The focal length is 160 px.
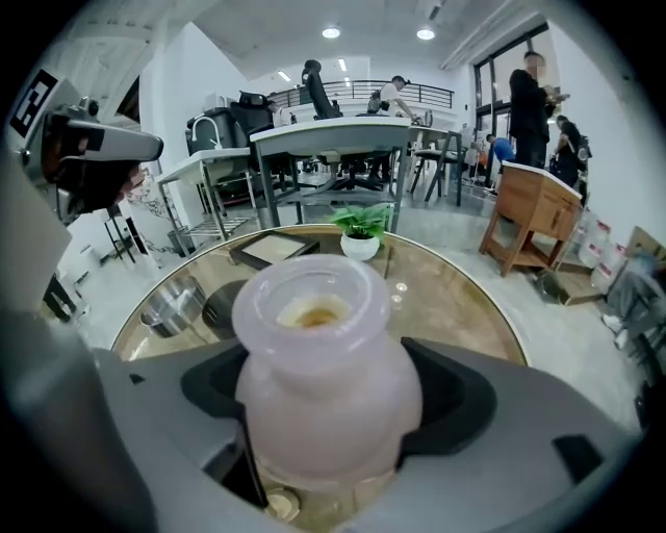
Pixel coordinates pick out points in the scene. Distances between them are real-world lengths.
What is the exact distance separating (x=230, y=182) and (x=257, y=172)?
0.273 metres

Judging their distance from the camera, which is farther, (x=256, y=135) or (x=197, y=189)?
(x=197, y=189)

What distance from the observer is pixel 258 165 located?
112.4 cm

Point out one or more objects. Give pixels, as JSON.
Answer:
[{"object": "container", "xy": [323, 364]}]

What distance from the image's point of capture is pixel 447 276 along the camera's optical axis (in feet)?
0.742

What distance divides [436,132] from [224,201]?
2316 mm

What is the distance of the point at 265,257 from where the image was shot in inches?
10.11

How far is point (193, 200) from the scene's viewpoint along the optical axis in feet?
4.109

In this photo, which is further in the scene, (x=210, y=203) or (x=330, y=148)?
(x=210, y=203)

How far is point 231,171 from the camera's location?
3.146ft

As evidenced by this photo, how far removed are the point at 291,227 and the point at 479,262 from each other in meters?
1.358

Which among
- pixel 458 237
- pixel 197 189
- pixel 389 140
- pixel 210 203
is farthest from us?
pixel 197 189

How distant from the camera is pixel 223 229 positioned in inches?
37.38

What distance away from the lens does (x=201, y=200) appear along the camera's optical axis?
52.65 inches

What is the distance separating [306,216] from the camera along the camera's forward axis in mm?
1201

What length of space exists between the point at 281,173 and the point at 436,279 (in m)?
1.555

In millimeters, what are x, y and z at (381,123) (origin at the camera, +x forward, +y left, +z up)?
(462, -178, 531)

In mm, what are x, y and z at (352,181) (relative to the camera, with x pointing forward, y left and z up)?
(1258, -156, 708)
